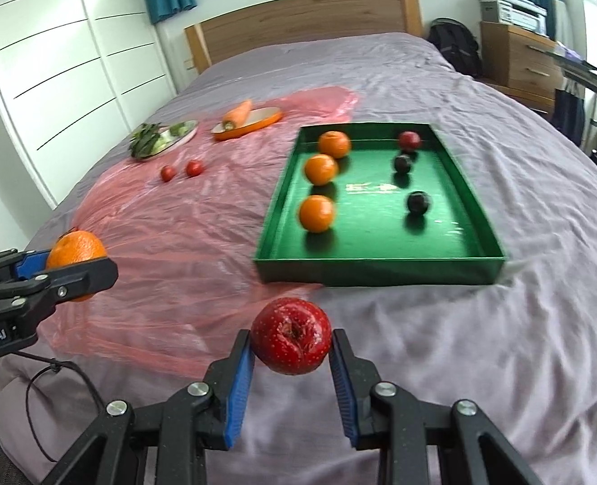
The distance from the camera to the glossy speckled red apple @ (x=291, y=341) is 9.7 cm.
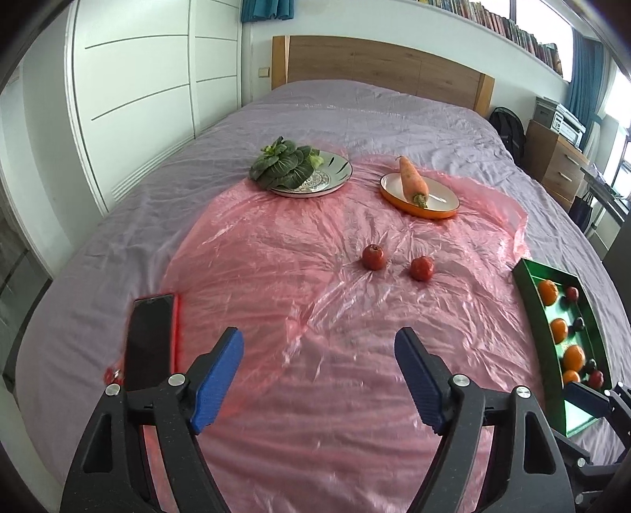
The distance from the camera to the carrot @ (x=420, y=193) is 39.6 cm.
